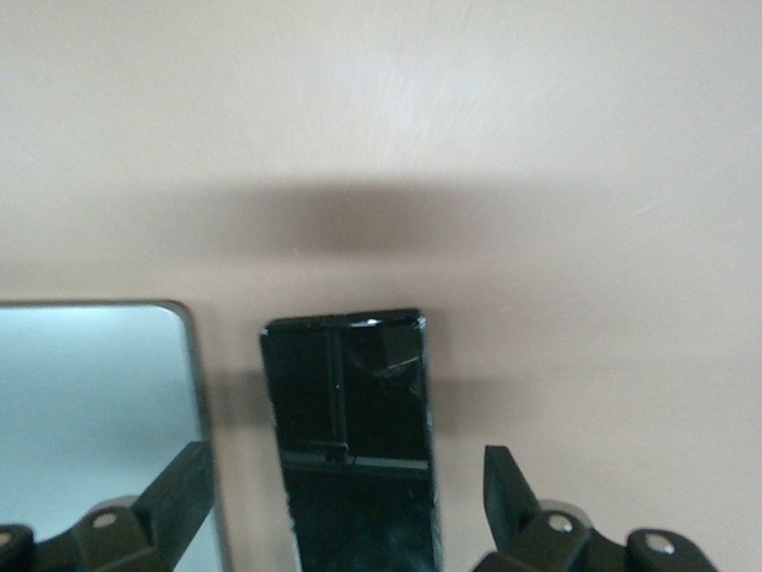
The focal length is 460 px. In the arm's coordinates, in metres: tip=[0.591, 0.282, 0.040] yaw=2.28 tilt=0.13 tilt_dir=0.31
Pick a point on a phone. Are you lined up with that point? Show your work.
Phone: pixel (353, 406)
Spot straight below the gripper: (361, 414)
Gap right in the image ≈ -0.003 m
Gap up in the image ≈ 0.004 m
Image right, in the arm's axes = (cos(yaw), sin(yaw)) = (cos(2.28), sin(2.28)) = (-0.651, 0.759)
Image up, in the arm's axes = (-sin(yaw), cos(yaw)) = (-0.759, -0.651)
Move = gap right × image right + gap up × image up = -0.003 × (-0.651, 0.759) + 0.004 × (-0.759, -0.651) = (-0.001, -0.005) m
Target = tip + move = (0.591, 0.282) + (-0.001, -0.005) = (0.590, 0.277) m
Length of the move = √((-0.001)² + (-0.005)²) = 0.005 m
Lined up (within 0.02 m)? 0.005 < 0.02, so yes
